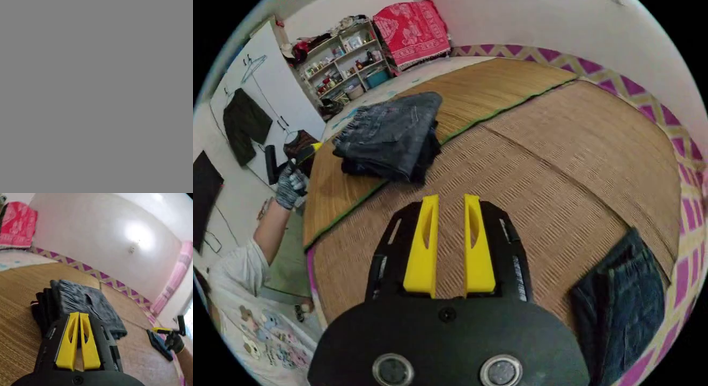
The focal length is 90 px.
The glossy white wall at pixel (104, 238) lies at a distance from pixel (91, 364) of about 204 centimetres.
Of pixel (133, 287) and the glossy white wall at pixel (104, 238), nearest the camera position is the glossy white wall at pixel (104, 238).
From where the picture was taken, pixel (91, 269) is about 191 centimetres away.
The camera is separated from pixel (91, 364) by 5 centimetres.
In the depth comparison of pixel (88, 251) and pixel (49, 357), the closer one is pixel (49, 357).
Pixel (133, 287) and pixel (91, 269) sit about 106 centimetres from each other.
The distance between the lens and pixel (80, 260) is 186 centimetres.
